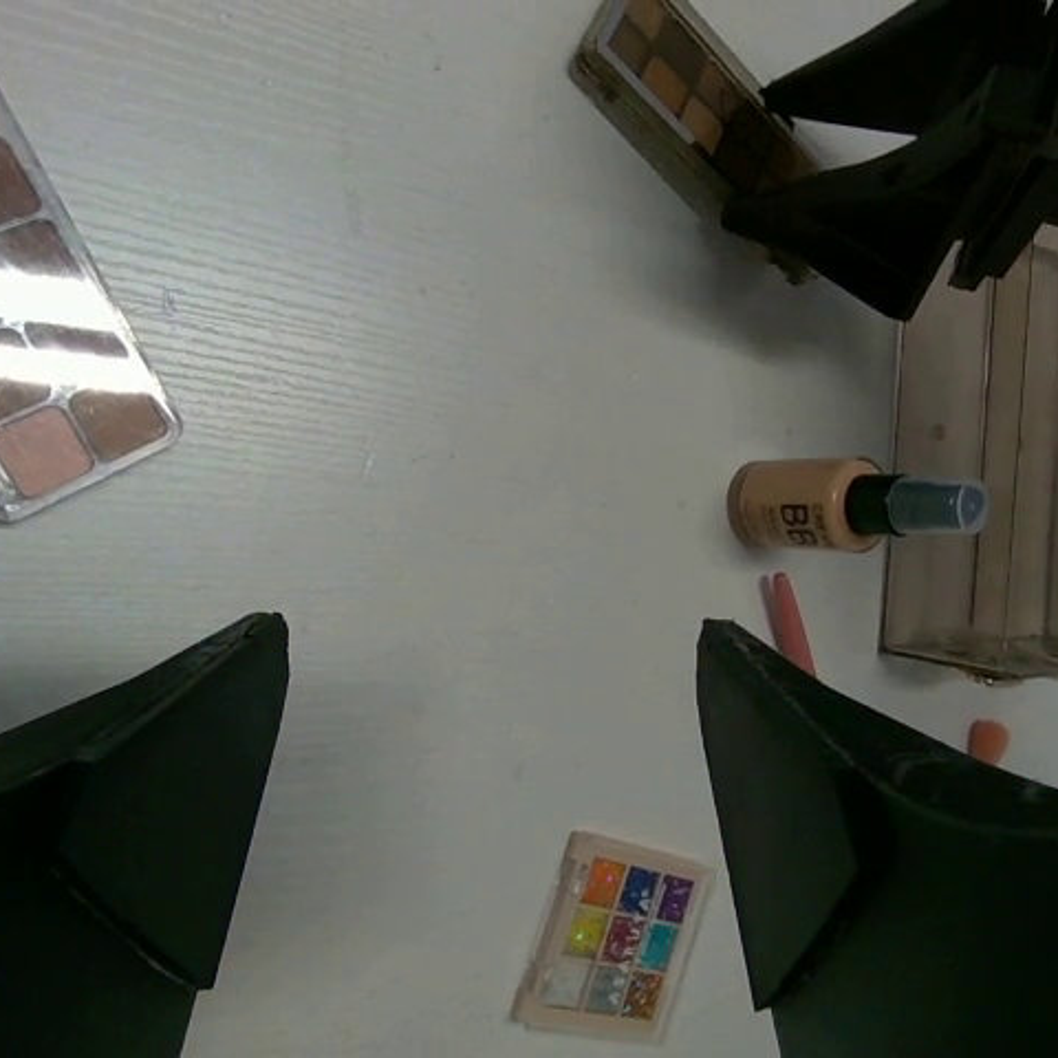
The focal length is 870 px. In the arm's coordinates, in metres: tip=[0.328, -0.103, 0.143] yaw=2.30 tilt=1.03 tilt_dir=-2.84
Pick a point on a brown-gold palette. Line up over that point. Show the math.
Brown-gold palette: pixel (651, 65)
Spot straight below the gripper: (256, 595)
Gap right in the picture ~ 0.135 m
Gap up in the picture ~ 0.190 m
Picture right, in the arm's axes = (cos(yaw), sin(yaw)) = (cos(2.30), sin(2.30)) = (-0.666, 0.746)
Picture up, in the arm's axes = (-sin(yaw), cos(yaw)) = (-0.746, -0.666)
Move = gap right * picture right + gap up * picture up = 0.135 * (-0.666, 0.746) + 0.190 * (-0.746, -0.666) = (-0.232, -0.026) m
Target = tip + move = (0.328, -0.103) + (-0.232, -0.026) = (0.096, -0.129) m
Distance to move = sqrt((-0.232)**2 + (-0.026)**2) = 0.233 m
Lined up before the move (within 0.02 m)? 0.233 >= 0.02, so no
